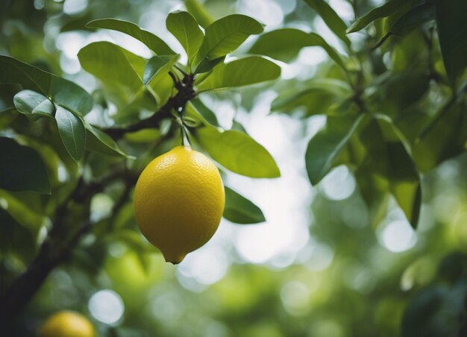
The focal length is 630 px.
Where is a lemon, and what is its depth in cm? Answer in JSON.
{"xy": [179, 201], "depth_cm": 42.4}
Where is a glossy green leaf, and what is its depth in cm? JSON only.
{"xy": [393, 165], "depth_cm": 53.4}
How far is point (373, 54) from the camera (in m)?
0.580
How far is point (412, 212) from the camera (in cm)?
52.4
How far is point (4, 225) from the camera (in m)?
0.549
